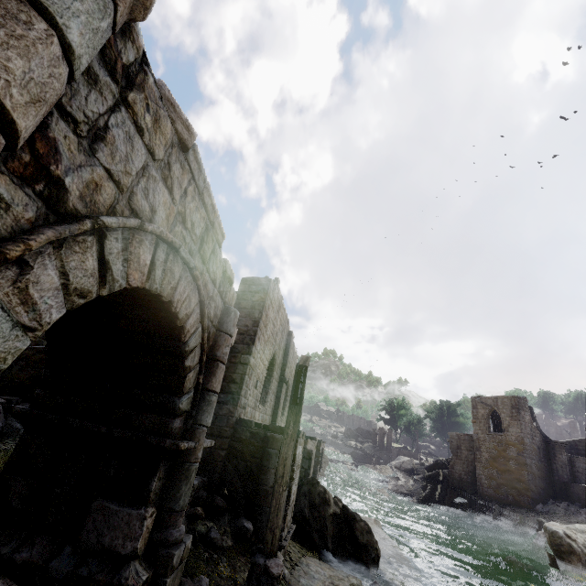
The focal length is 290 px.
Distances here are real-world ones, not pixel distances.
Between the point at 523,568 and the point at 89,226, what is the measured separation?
2675 cm

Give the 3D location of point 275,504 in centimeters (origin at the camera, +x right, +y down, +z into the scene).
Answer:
(-35, 412, 571)

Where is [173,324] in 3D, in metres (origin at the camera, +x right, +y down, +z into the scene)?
(-1.86, 0.49, 4.57)

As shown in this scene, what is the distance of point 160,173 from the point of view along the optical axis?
3385 mm

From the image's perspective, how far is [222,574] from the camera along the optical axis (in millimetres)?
6211

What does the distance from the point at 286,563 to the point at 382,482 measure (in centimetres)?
3731

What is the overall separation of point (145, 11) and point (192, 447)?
19.3ft

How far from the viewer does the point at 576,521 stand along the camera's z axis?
2577 cm

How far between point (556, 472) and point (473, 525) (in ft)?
41.4

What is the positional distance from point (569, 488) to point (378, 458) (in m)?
33.8

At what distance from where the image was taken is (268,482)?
900 centimetres

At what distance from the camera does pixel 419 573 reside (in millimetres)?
13016

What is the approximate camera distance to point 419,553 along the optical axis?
58.6 feet

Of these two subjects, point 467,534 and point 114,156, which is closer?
point 114,156

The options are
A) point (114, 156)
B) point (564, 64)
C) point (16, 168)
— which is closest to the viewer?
point (16, 168)

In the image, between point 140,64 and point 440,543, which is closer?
point 140,64

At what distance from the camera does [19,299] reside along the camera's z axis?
1.99 metres

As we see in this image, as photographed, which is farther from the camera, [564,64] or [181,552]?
[564,64]

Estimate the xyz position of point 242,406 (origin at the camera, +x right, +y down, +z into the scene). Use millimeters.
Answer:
(-1845, 4107, 10641)

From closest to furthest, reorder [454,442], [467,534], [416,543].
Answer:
[416,543]
[467,534]
[454,442]

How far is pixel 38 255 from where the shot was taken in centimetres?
204

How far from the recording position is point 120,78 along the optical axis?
2.55 meters

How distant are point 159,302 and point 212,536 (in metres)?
6.45
